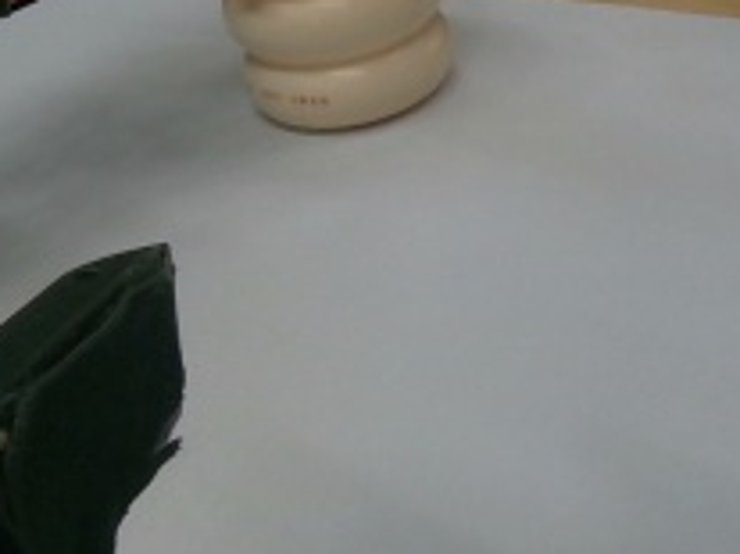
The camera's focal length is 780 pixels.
Input: What depth would a depth sensor at the camera report for the surface at 101,144? A rough figure will do.
Output: 39 centimeters from the camera.
Input: Which is the more distant of the surface at 648,391 and the surface at 580,101?
Output: Farther: the surface at 580,101
Input: Tell me how far into the scene the surface at 412,516 sits, measured from the camera. A rough figure will do.
Output: 20 centimeters.
Input: At what distance from the camera does the surface at 502,33 appear? A rough figure will do.
Output: Looks like 41 centimeters.
